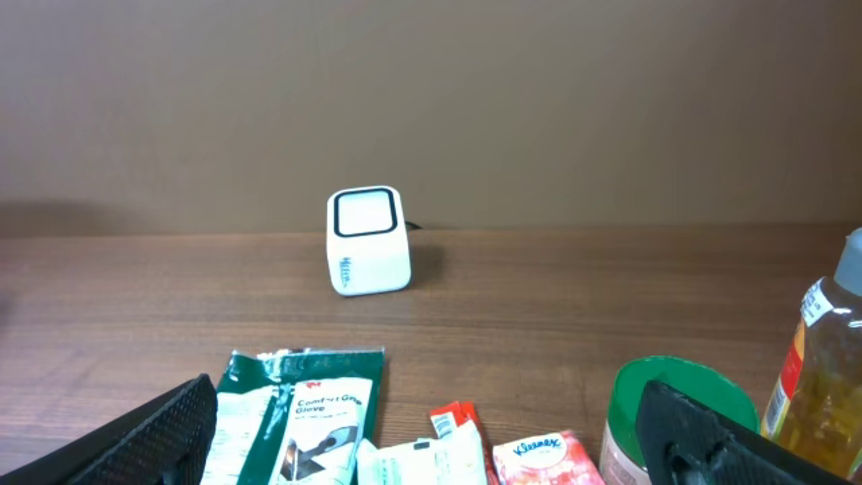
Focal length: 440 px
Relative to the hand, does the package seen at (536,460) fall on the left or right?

Right

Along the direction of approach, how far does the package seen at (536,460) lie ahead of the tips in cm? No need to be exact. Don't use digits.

Eleven centimetres

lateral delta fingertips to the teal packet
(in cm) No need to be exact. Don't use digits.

Left by ten centimetres

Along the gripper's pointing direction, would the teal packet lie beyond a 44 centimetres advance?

Nope

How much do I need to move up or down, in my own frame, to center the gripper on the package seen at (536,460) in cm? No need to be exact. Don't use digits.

Down by fifteen centimetres

